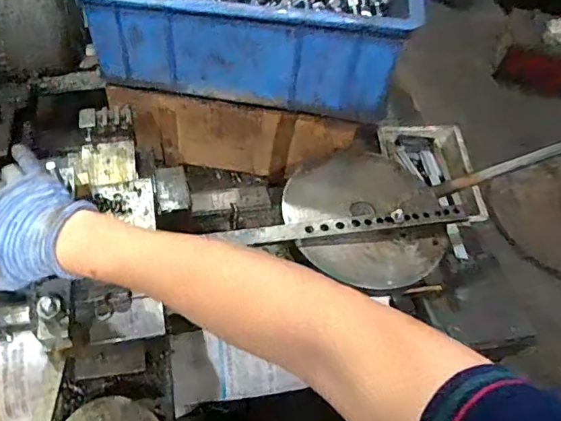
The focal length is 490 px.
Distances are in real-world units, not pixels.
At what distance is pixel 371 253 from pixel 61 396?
0.359 metres

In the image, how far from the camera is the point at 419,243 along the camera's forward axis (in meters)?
0.597

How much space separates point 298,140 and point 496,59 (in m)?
1.692

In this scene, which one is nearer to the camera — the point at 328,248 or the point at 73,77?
the point at 328,248

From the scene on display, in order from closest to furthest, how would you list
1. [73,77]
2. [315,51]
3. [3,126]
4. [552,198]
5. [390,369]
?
[390,369] → [315,51] → [3,126] → [73,77] → [552,198]

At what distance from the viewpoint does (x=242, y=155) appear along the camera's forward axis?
29.57 inches

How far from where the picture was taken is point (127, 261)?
0.349 meters

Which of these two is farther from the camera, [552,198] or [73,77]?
[552,198]

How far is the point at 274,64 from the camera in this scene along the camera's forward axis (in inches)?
23.13

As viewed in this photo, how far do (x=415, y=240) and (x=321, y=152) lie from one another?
192 millimetres

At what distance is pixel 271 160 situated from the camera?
0.753 m

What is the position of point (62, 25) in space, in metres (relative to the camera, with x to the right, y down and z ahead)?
(-0.303, -0.259, 0.625)

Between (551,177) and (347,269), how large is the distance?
1355mm

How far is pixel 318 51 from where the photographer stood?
567 mm

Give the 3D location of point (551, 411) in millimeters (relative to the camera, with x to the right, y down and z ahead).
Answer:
(122, 92, 260)

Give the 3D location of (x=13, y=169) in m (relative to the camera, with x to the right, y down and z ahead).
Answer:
(-0.252, -0.038, 0.425)

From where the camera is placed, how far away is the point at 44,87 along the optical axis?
0.860 m

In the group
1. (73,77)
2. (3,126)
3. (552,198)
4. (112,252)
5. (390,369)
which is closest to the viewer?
(390,369)

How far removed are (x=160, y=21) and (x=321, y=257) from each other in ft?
1.088

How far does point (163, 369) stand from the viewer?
0.480 meters

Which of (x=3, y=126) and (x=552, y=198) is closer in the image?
(x=3, y=126)

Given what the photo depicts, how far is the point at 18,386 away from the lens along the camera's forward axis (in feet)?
1.883

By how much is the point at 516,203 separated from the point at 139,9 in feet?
5.106
